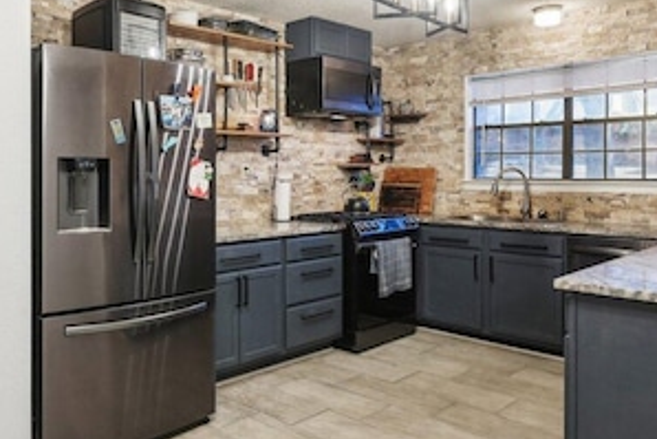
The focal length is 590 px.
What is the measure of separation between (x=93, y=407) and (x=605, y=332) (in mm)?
2029

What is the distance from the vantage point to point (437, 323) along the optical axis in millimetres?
5016

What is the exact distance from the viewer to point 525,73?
535 cm

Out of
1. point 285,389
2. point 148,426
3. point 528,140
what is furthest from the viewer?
point 528,140

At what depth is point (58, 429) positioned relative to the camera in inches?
95.2

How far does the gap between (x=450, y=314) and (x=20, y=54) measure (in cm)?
381

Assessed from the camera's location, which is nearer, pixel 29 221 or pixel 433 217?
pixel 29 221

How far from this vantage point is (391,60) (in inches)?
234

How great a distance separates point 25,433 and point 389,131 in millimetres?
4434

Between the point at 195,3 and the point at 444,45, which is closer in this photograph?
the point at 195,3

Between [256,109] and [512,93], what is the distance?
90.6 inches

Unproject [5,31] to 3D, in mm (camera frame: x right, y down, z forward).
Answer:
(-1216, -705, 1983)

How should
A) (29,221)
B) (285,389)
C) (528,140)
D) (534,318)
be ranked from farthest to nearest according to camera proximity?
1. (528,140)
2. (534,318)
3. (285,389)
4. (29,221)

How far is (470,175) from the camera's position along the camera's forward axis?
18.3ft

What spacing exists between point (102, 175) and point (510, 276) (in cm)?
318

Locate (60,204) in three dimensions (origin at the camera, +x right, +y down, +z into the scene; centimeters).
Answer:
(-117, -7, 239)

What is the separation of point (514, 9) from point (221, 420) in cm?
376

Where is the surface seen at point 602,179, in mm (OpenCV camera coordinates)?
(2091, -343, 5087)

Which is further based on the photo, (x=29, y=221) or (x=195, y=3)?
(x=195, y=3)

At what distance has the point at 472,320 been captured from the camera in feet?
15.8

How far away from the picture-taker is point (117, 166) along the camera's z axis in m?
2.53

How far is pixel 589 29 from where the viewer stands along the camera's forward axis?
16.3 feet

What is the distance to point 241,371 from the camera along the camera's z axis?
379cm
